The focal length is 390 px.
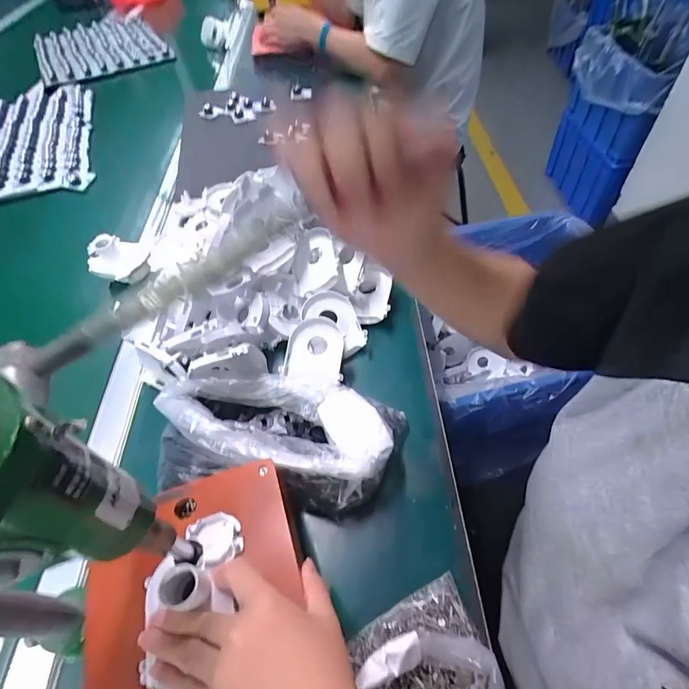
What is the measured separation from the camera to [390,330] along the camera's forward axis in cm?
49.4

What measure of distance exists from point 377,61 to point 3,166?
0.802 m

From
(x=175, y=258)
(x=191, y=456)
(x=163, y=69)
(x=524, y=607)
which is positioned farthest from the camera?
(x=163, y=69)

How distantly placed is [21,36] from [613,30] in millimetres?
1723

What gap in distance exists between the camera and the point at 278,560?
0.286 meters

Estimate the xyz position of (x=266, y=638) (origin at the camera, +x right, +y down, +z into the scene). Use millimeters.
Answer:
(-45, 171, 214)

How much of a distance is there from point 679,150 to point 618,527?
4.686ft

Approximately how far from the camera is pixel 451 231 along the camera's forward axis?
79.7 centimetres

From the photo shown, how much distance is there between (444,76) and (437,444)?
3.177 ft

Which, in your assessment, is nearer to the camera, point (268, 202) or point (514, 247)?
point (268, 202)

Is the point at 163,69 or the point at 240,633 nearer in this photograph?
the point at 240,633

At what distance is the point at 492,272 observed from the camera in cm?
33.1

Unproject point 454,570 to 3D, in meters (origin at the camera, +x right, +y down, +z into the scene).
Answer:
(0.098, 0.202, 0.327)

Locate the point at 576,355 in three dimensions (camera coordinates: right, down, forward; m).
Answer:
(0.205, 0.012, 0.336)

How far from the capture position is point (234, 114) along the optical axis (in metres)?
0.902

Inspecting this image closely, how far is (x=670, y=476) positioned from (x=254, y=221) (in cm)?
52.7

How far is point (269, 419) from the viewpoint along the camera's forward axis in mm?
438

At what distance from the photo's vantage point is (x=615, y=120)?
1.280 meters

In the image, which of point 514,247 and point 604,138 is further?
point 604,138

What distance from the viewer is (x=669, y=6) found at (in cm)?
122.0

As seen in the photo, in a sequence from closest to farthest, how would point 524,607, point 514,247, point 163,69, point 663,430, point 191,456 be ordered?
point 663,430
point 524,607
point 191,456
point 514,247
point 163,69

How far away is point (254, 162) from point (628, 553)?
104.4 cm

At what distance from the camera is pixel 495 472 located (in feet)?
2.247
